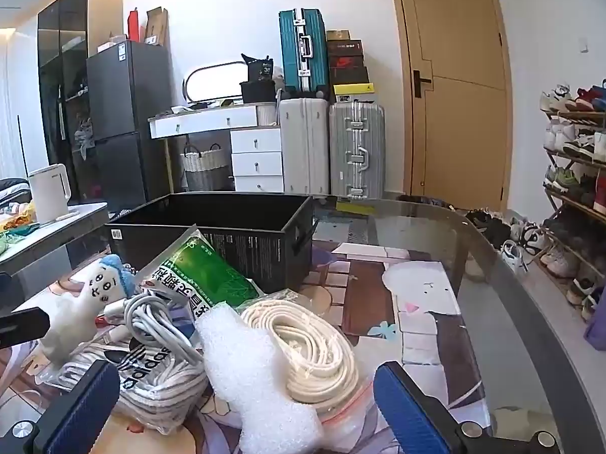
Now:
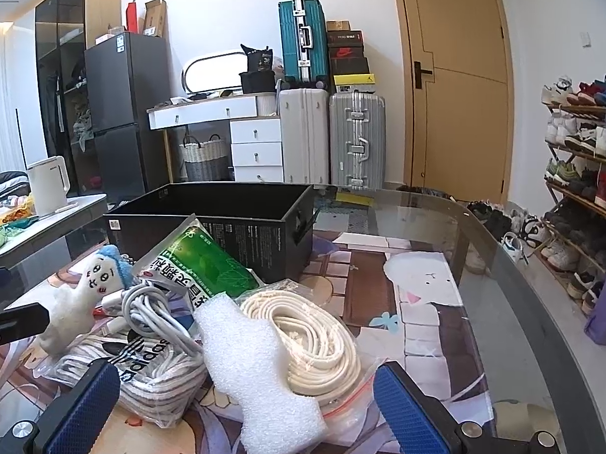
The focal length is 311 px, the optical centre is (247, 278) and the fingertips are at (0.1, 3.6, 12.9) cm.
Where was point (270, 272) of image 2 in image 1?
[270, 282]
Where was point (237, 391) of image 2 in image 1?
[236, 399]
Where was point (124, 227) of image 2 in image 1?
[126, 236]
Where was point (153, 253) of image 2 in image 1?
[155, 263]
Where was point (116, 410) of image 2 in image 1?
[118, 416]
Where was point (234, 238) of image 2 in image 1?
[235, 249]
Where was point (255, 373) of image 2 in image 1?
[254, 381]
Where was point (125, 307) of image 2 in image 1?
[127, 316]
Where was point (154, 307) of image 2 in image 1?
[156, 316]
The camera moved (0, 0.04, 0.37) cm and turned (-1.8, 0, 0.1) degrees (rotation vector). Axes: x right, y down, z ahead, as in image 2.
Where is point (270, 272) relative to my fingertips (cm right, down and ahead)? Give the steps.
Match in image 1: (270, 282)
Lens distortion: small
Corrected for the turn = (270, 282) rotated by (1.8, 0, -0.1) degrees = (270, 272)
Disparity in x = 270 - 270 = 0 px, too small to triangulate
Estimated depth ~ 23.2 cm
Right of the camera = (x - centre x) * depth / focal length = (270 - 247) * 23.2 / 311 = 1.7 cm
Down from the camera = (y - centre y) * depth / focal length = (272 - 278) * 23.2 / 311 = -0.4 cm
Offset = (right, down, depth) - fingertips = (1.7, -0.4, 23.2) - (0.1, 3.6, 12.9) = (1.6, -4.0, 10.3) cm
Between the fingers? no
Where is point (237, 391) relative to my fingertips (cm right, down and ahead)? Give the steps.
Match in image 1: (236, 399)
Lens distortion: small
Corrected for the turn = (236, 399) rotated by (1.8, 0, -0.1) degrees = (236, 388)
Disparity in y = 388 - 391 = -3 px, too small to triangulate
Estimated depth ~ 13.7 cm
Right of the camera ~ -0.5 cm
Down from the camera ~ 5.3 cm
Offset = (right, down, depth) - fingertips = (-0.5, 5.3, 13.7) - (0.1, 3.6, 12.9) = (-0.6, 1.7, 0.8) cm
Between the fingers? maybe
